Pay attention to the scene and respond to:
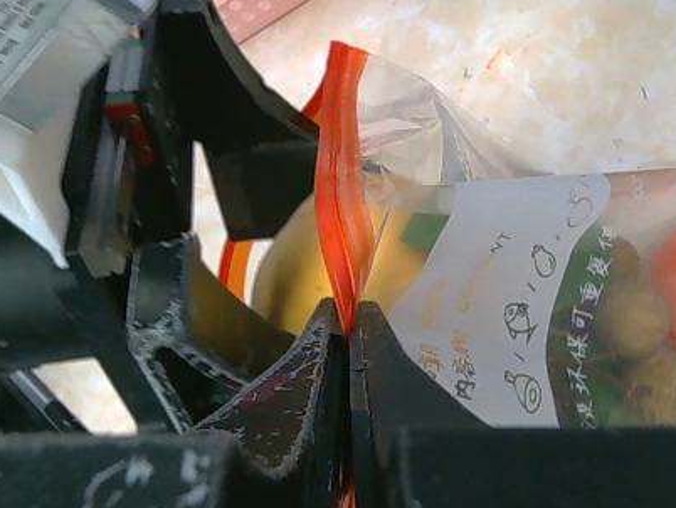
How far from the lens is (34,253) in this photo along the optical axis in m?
0.164

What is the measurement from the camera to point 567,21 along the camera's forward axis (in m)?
0.378

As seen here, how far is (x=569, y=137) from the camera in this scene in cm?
36.3

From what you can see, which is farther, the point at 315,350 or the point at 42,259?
the point at 42,259

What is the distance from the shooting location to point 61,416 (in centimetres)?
50.3

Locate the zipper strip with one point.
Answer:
[340,201]

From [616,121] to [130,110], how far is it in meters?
0.282

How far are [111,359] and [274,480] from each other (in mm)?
133

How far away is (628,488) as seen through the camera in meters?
0.032

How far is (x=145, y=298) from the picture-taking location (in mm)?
122

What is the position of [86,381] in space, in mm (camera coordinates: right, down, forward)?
(-185, 93, 499)

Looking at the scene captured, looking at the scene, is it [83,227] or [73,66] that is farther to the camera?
[83,227]

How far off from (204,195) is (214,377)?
0.375m

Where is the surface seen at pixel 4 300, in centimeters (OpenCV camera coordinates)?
(-8.1, 1.1, 16.5)

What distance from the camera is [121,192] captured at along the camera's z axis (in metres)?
0.151

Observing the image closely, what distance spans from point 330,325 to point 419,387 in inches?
1.34

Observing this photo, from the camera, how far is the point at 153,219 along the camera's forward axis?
7.30 inches

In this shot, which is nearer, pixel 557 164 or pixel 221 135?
pixel 221 135
